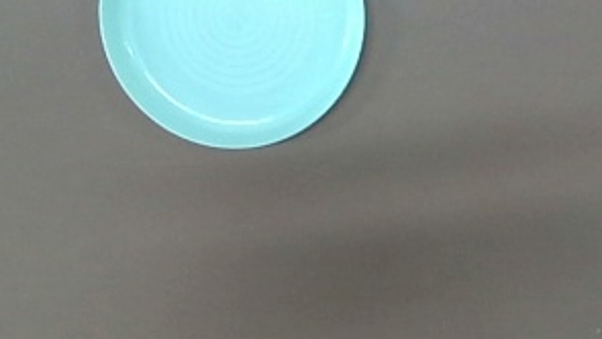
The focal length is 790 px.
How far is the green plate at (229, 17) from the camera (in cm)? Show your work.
True span ≈ 18.6 cm
Edge pixels: (98, 14), (366, 14)
Span in the image = 366 - 98 = 268 px
Distance from the camera = focal length × true span / span in the image = 790 × 18.6 / 268 = 54.8 cm
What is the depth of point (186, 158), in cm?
57.8
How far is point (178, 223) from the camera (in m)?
0.59
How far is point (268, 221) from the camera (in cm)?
58.3
